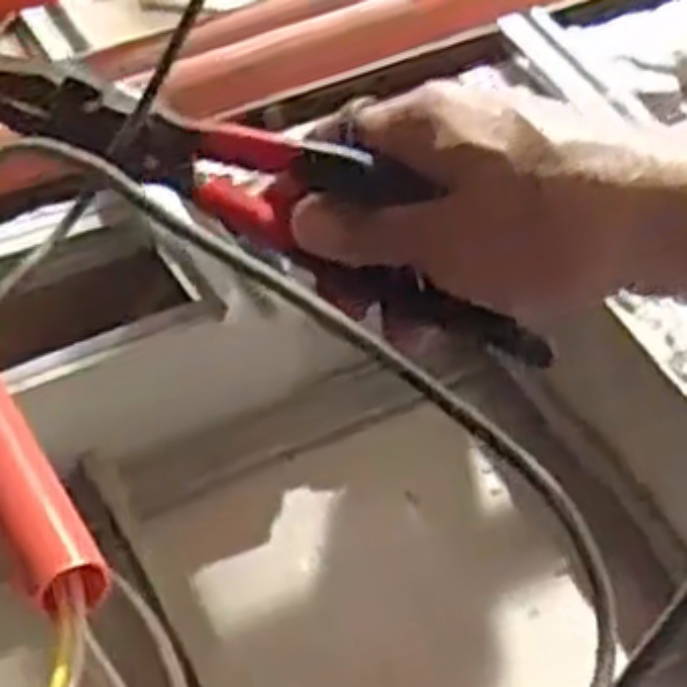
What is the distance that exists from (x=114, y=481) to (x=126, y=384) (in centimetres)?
8.9

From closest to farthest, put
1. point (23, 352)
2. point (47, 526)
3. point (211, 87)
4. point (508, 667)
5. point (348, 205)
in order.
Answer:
point (47, 526), point (348, 205), point (211, 87), point (23, 352), point (508, 667)

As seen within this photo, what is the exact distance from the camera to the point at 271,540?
3.914 feet

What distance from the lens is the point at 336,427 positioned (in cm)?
123.3

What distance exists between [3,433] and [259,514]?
86.7 cm

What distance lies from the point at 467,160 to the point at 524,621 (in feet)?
2.77

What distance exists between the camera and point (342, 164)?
1.359 feet

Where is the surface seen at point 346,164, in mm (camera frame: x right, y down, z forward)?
(1, -56, 413)

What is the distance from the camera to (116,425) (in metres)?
1.18

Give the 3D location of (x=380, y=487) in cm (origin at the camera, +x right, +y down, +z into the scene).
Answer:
(3.4, 13.4, 122.6)

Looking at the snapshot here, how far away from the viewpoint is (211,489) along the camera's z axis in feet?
3.94

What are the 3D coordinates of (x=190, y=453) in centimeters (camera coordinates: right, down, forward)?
(-14.0, 10.1, 120.2)

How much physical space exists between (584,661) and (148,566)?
1.278 ft

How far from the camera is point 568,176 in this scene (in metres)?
0.37

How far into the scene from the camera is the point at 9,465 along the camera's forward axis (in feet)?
1.10

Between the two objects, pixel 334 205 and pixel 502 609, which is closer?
pixel 334 205

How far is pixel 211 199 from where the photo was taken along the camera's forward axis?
44.5cm

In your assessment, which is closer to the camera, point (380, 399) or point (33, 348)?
point (33, 348)

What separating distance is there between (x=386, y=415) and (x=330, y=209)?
82.6 centimetres

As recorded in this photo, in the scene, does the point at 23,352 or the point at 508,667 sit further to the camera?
the point at 508,667

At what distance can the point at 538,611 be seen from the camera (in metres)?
1.18

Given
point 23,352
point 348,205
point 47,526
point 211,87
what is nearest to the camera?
point 47,526
